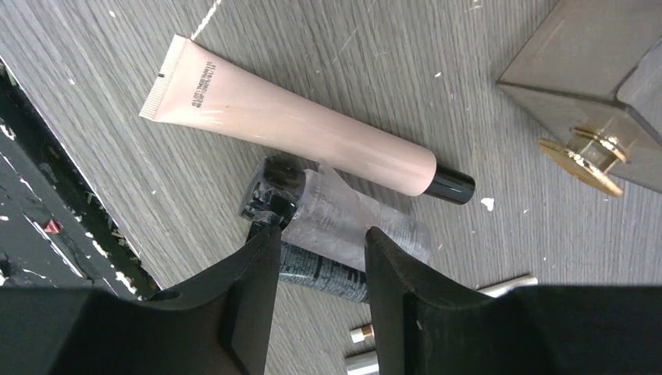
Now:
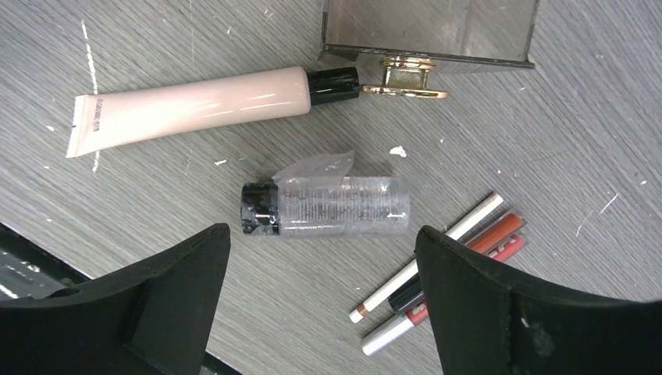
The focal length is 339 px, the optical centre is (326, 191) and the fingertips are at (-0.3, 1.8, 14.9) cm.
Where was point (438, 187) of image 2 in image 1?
[495, 250]
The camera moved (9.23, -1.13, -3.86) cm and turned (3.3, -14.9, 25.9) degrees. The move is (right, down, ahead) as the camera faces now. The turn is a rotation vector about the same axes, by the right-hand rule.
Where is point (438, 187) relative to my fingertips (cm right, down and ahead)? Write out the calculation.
Match in image 1: (495, 250)
Lens distortion: small
Without the rotation = (495, 250) rotated by (-3.3, 14.9, -25.9) degrees = (640, 164)
Shift in x = 640 - 438 = 202 px
Pixels from centre = 640 - 326 = 314 px
Depth = (focal length * move right - pixels from centre * move ahead) / shift = (339 * 9.23 - 314 * (-3.86)) / 202 = (3128.97 - (-1212.04)) / 202 = 4341.01 / 202 = 21.5 cm
Right of the camera = (x - centre x) * depth / focal length = (438 - 326) * 21.5 / 339 = 7.1 cm
Down from the camera = (y - centre y) * depth / focal length = (187 - 191) * 21.5 / 339 = -0.3 cm
Offset = (right, down, depth) - fingertips = (7.1, -0.3, 21.5) - (-0.3, 1.8, 14.9) = (7.4, -2.1, 6.6) cm
Between the fingers? no
